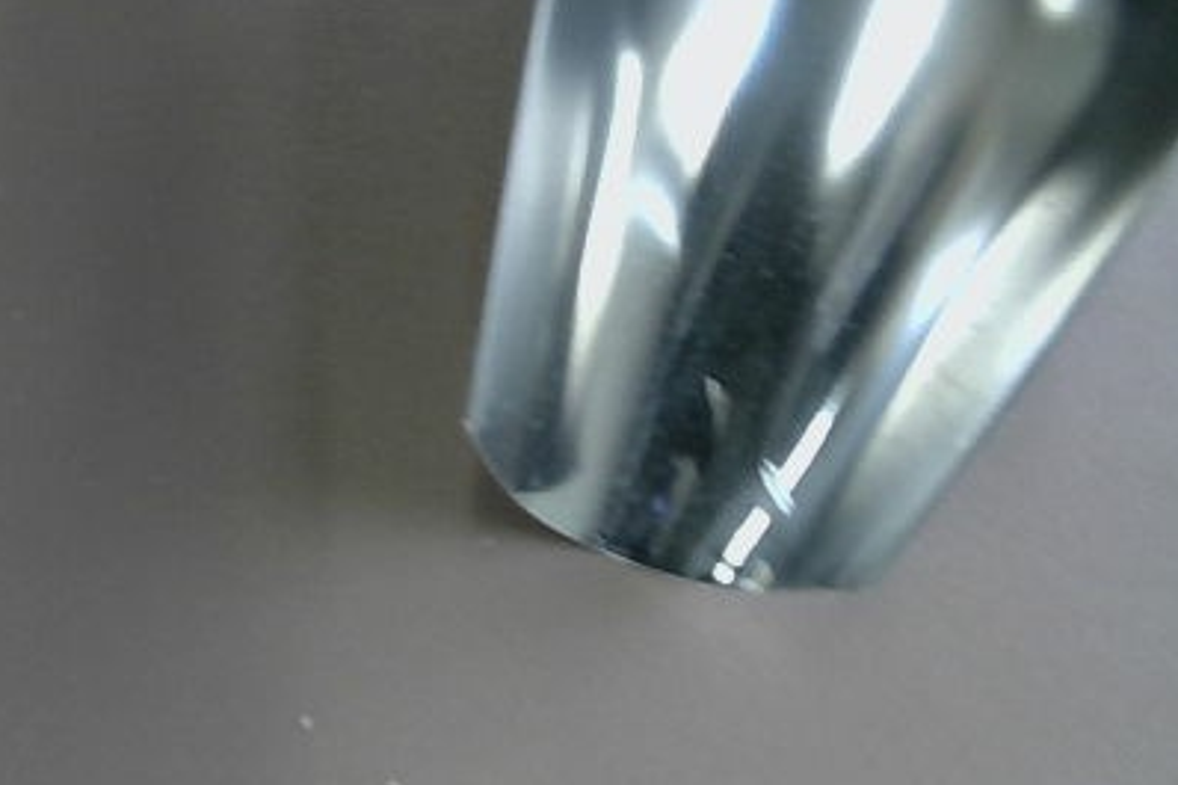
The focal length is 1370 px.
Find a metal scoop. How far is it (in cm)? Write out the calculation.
Pixel: (883, 39)
Edge pixels: (523, 101), (1136, 207)
Apparent size = sqrt((1136 - 523)^2 + (207 - 101)^2) = 622 px
Physical size: about 9.1 cm
Distance from the camera = focal length * physical size / apparent size = 1370 * 9.1 / 622 = 20.0 cm
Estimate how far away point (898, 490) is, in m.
0.21
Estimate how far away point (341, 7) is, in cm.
22.6
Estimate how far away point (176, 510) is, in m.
0.23
